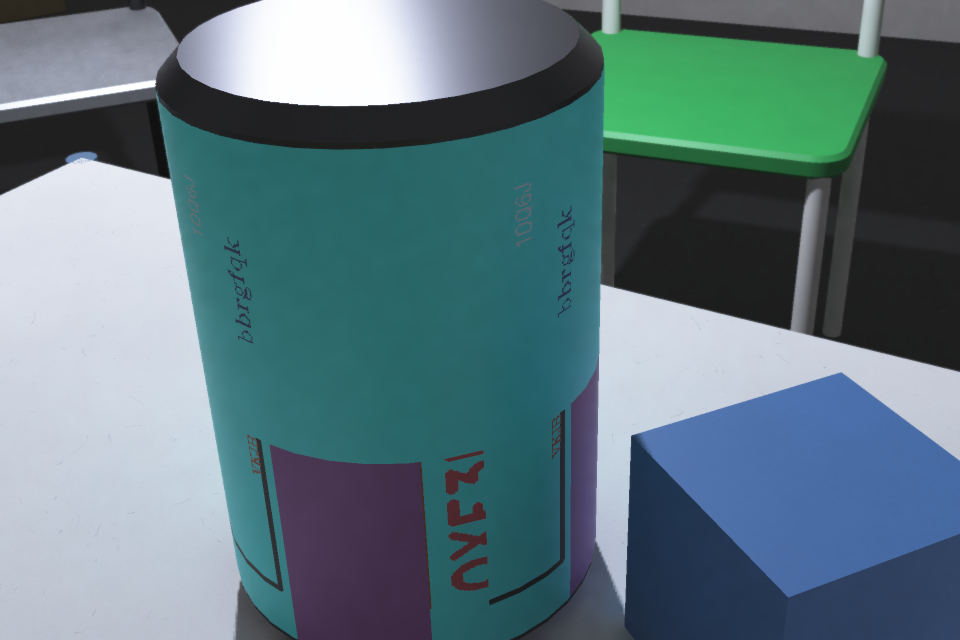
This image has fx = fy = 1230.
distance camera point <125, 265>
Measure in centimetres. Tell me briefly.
Point <125, 265> sits about 37.6 centimeters away.
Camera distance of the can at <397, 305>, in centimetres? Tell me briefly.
Around 18.6 centimeters.
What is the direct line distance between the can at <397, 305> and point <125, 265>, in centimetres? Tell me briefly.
Straight line: 21.3 centimeters.
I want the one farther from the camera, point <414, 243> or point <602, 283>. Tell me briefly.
Point <602, 283>, it's more distant.
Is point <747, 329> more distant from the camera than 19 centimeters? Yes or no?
Yes.
